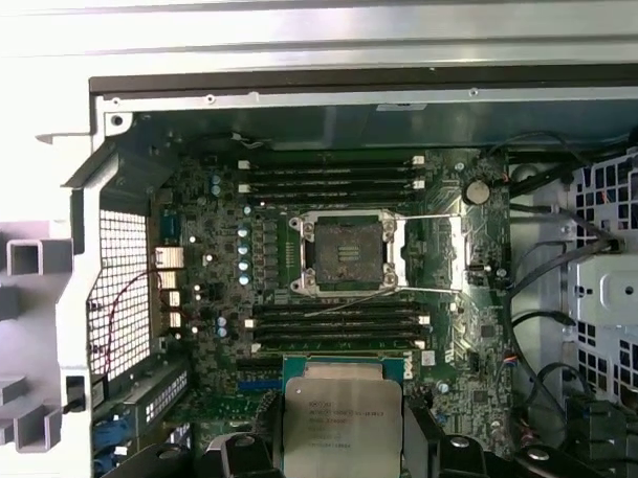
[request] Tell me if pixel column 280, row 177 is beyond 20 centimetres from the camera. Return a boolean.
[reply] True
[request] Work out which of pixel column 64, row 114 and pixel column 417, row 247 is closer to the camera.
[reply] Pixel column 64, row 114
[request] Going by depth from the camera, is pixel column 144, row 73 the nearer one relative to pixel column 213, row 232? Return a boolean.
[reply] True
